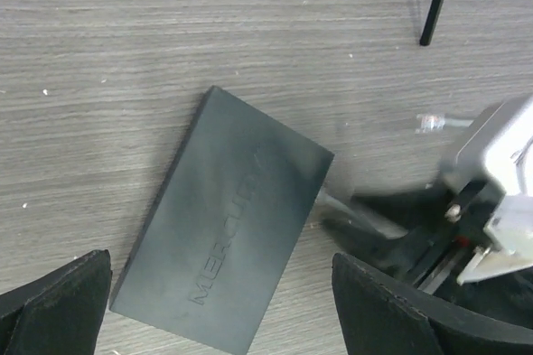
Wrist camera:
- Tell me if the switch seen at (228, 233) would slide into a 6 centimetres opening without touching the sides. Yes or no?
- no
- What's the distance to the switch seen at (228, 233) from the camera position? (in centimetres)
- about 26.0 centimetres
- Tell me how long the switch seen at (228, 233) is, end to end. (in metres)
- about 0.156 metres
